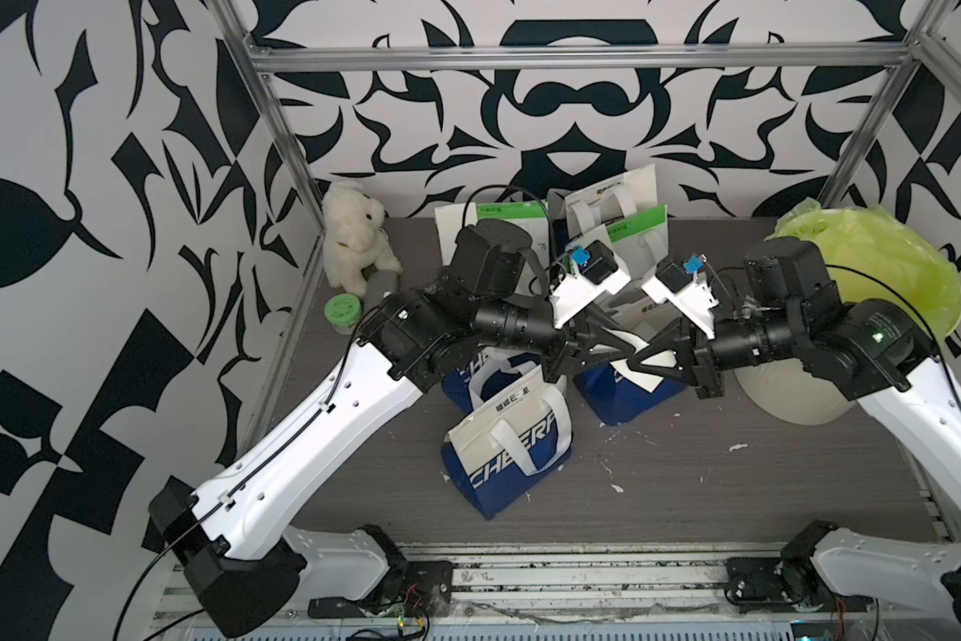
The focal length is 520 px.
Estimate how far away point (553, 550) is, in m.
0.80
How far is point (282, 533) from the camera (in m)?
0.42
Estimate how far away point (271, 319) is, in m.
1.04
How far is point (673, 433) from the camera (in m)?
0.92
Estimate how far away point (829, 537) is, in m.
0.66
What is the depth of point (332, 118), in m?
1.07
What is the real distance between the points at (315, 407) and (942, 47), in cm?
110.5
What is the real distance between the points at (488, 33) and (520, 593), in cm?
92.8
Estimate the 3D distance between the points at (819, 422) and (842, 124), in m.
0.62
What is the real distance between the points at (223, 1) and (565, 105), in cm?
62.1
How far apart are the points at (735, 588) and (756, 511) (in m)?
0.12
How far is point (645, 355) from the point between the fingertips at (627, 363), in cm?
3.0
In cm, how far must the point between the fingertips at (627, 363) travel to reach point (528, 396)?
16.5
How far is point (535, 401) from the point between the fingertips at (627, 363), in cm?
17.2
